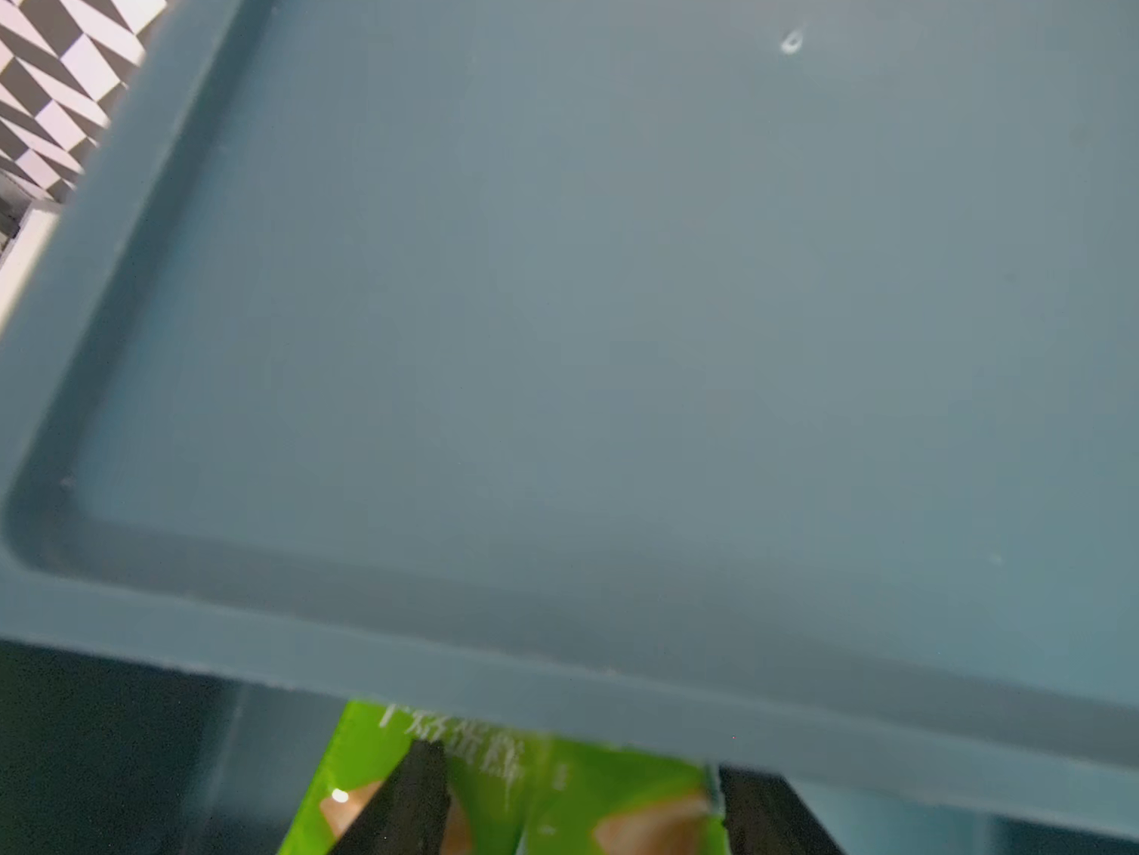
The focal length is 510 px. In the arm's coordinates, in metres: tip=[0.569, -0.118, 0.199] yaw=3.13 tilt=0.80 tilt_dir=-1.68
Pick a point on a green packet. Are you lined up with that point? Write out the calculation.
Green packet: pixel (620, 834)
Spot straight below the gripper: (544, 741)
Offset right in the picture ≈ 0.012 m
Offset up in the picture ≈ -0.012 m
Picture right, in the arm's axes = (cos(yaw), sin(yaw)) = (cos(3.13), sin(3.13)) = (-1.000, 0.012)
Picture up, in the arm's axes = (-sin(yaw), cos(yaw)) = (-0.012, -1.000)
Move = offset right × picture right + offset up × picture up = 0.012 × (-1.000, 0.012) + (-0.012) × (-0.012, -1.000) = (-0.012, 0.012) m
New position = tip + move = (0.569, -0.118) + (-0.012, 0.012) = (0.557, -0.106) m
Length of the move = √((-0.012)² + 0.012²) = 0.017 m
Lined up (within 0.02 m)? 0.017 < 0.02, so yes
